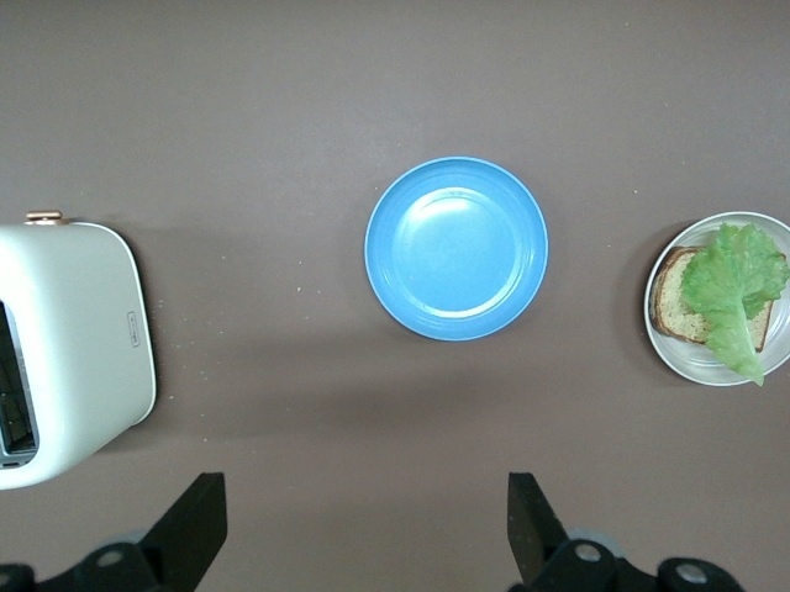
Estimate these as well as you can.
Q1. How far away does the blue plate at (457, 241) sit from the point where this was shot in cm?
A1. It's about 53.4 centimetres away.

Q2. What forward advance puts the fingertips level with the toaster in cm?
A2. Still 24.6 centimetres.

Q3. Tell me whether the blue plate is above or below the gripper axis in the wrist view, and how far. Use cm.
A3. The blue plate is 9.7 centimetres up.

Q4. To grab the blue plate, do I steer left or right?
A4. Right, that's it.

Q5. lateral delta fingertips to the toaster
Use cm.
A5. Just about 26.9 centimetres to the left.

